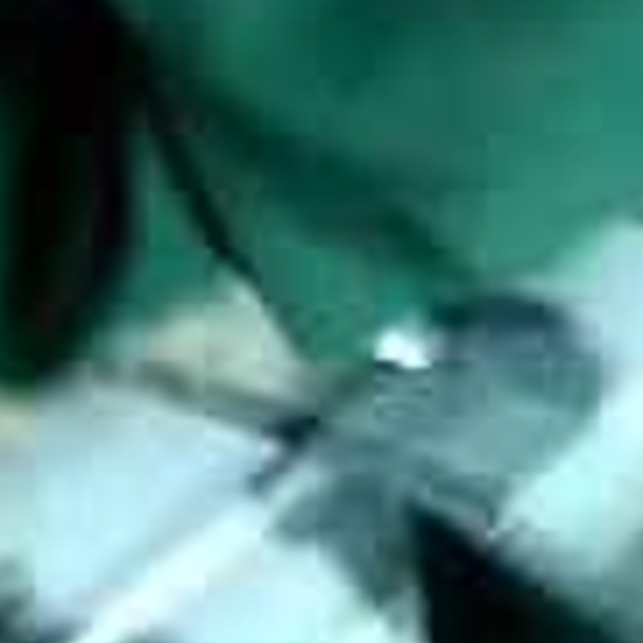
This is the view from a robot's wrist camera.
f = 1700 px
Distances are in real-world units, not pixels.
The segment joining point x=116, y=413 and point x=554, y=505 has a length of 111 mm.
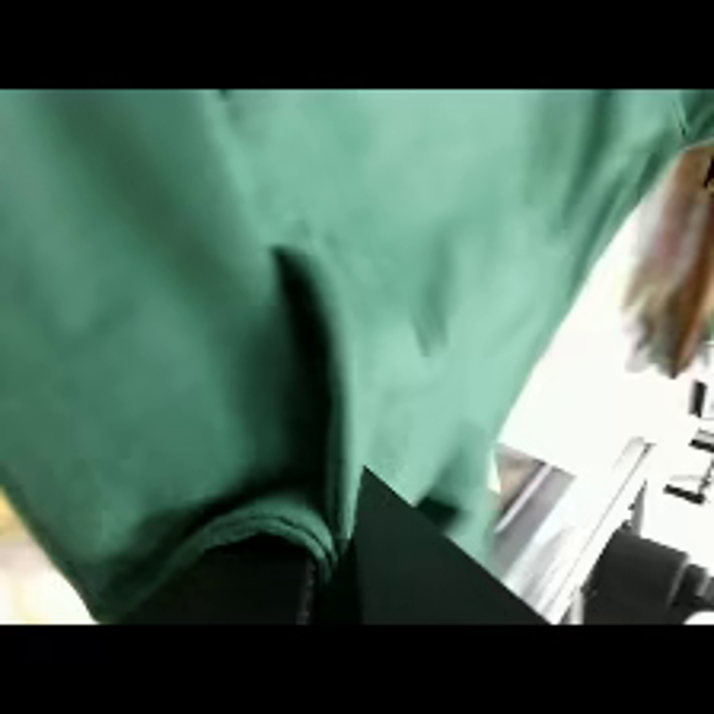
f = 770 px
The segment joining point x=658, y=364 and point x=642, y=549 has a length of 198 mm.
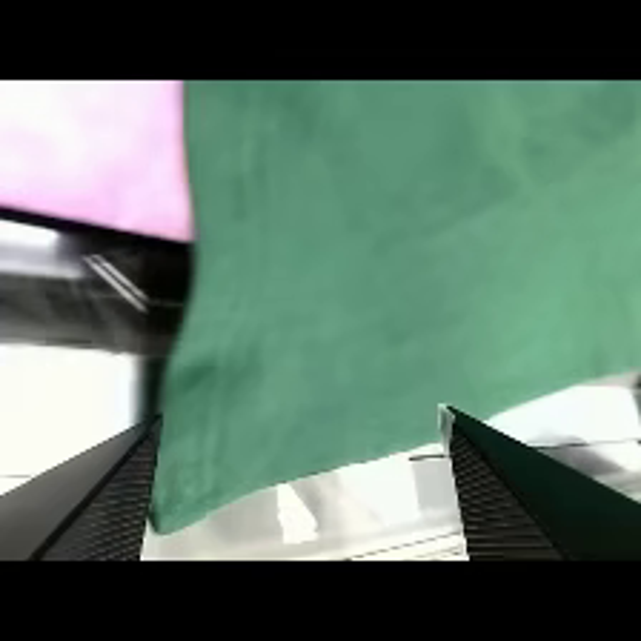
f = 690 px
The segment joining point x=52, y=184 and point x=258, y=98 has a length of 57 mm.
